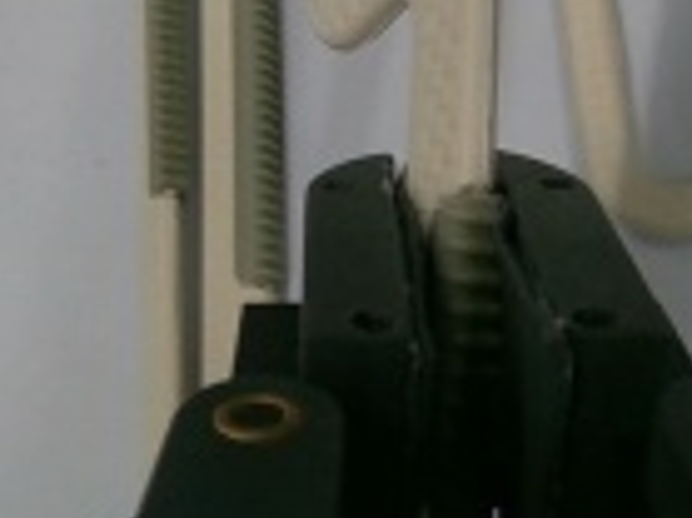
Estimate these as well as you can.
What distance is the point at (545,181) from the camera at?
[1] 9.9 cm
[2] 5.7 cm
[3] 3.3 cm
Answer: 1
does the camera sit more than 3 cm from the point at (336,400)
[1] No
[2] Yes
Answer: 2
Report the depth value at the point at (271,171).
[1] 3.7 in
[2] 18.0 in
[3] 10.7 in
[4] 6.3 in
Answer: 4
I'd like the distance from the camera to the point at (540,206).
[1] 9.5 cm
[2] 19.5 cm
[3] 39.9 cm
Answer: 1
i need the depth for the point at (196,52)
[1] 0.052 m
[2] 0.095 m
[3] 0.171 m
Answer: 3
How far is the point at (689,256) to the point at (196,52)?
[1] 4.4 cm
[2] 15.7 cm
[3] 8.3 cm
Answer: 3
